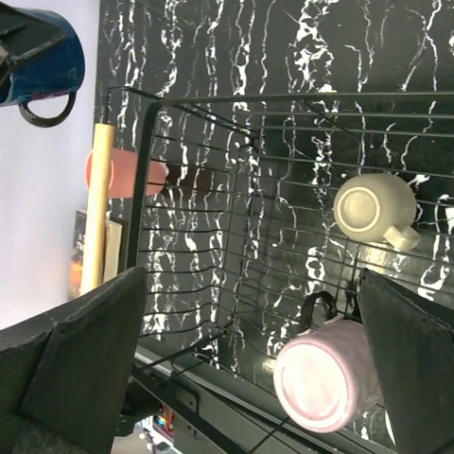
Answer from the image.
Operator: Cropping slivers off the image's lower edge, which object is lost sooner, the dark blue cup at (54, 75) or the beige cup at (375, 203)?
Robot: The beige cup.
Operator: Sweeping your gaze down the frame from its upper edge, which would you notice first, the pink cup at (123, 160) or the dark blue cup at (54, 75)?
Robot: The dark blue cup.
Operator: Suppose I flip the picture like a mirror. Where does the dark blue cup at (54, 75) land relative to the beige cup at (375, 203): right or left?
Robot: Right.
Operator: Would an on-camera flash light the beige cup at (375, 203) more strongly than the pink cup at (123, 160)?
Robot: Yes.
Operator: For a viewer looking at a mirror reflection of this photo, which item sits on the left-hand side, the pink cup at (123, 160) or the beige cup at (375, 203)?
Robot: The beige cup.
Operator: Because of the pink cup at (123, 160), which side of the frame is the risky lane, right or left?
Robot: Left.
